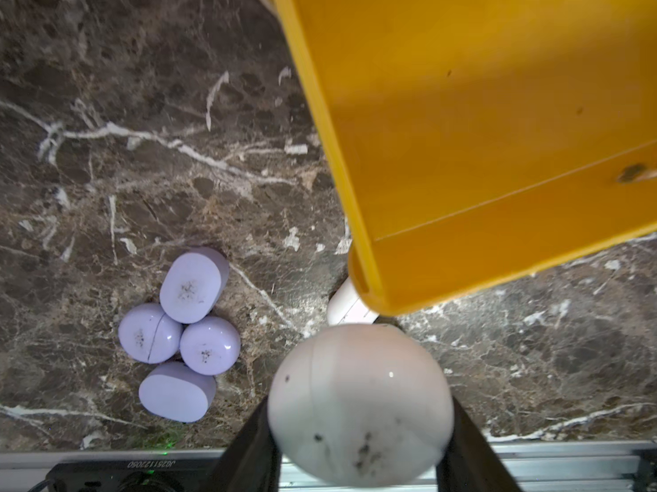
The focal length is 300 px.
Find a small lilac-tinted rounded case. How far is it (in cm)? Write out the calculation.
Position in the image: (210, 343)
Endpoints: (183, 359), (237, 333)
Size in pixels = √((237 − 183)² + (359 − 333)²) = 60 px
Actual size ≈ 5.0 cm
Distance = focal length × actual size / size in pixels = 300 × 5.0 / 60 = 25.0 cm
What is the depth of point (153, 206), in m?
0.244
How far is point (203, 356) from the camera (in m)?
0.253
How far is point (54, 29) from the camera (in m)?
0.214
